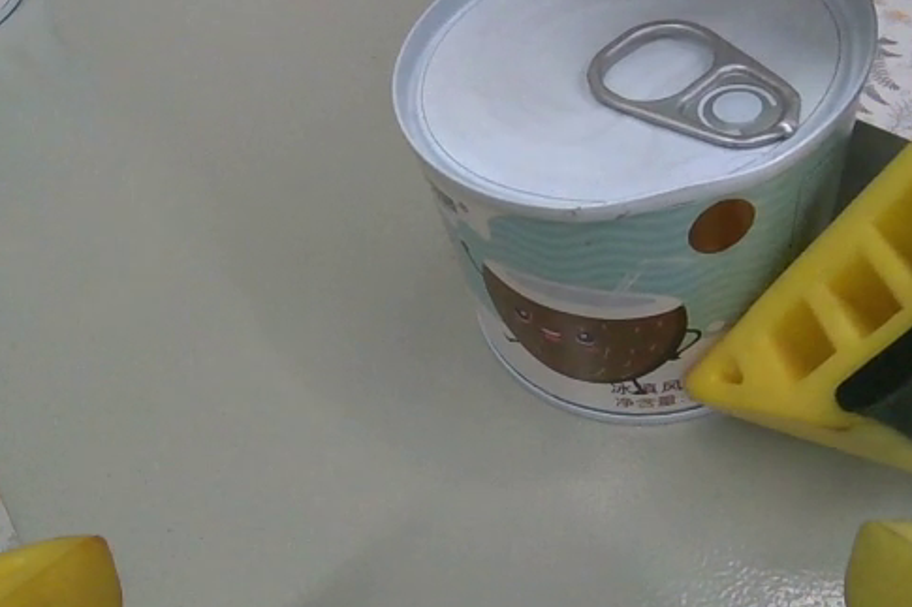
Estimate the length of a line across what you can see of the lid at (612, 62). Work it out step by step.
Physical size ≈ 7.1 cm
Edge pixels: (397, 112), (870, 3)
Size in the image = √((870 − 397)² + (112 − 3)²) = 485 px
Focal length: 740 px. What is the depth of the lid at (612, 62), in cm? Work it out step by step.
Depth = focal length × physical size ÷ size in the image = 740 × 7.1 ÷ 485 = 10.8 cm
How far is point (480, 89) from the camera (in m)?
0.11
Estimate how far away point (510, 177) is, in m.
0.10
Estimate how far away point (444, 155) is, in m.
0.11
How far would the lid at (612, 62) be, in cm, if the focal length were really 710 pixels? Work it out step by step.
Depth = focal length × physical size ÷ size in the image = 710 × 7.1 ÷ 485 = 10.4 cm
